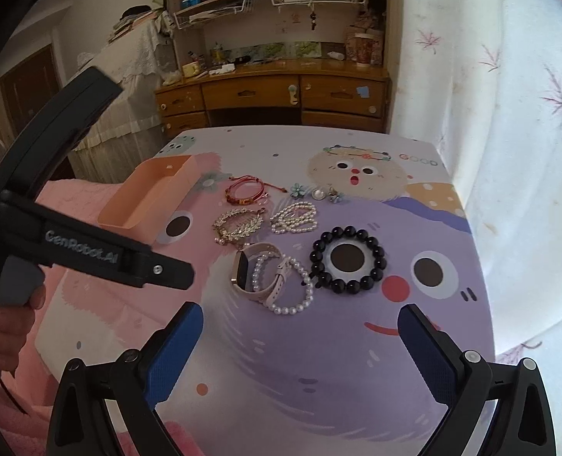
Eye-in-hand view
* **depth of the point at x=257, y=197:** 14.1 in
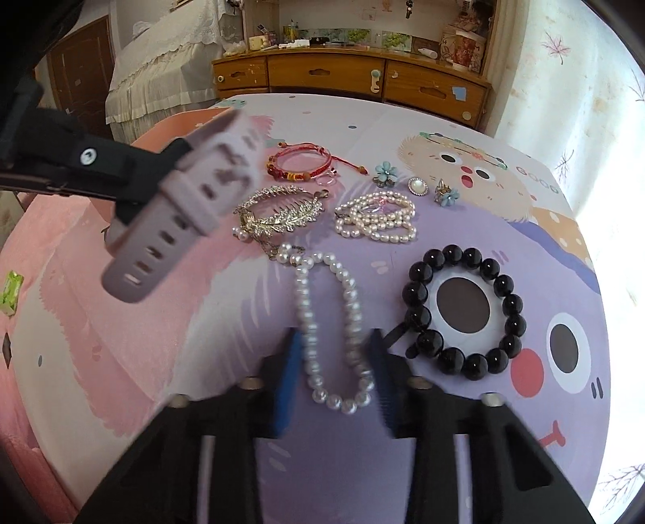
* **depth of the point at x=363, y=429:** 4.2 in
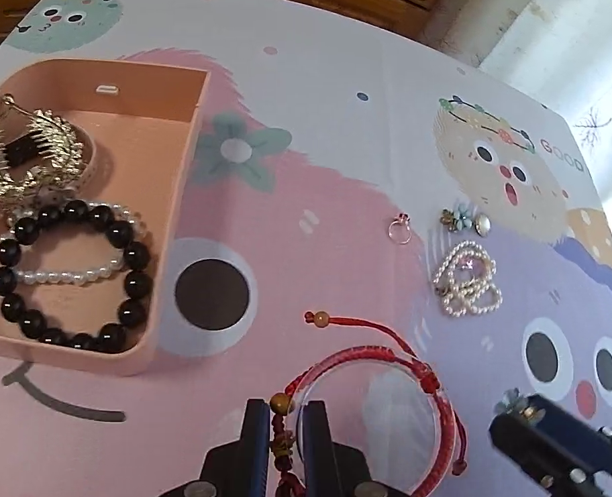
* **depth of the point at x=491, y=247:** 12.2 in
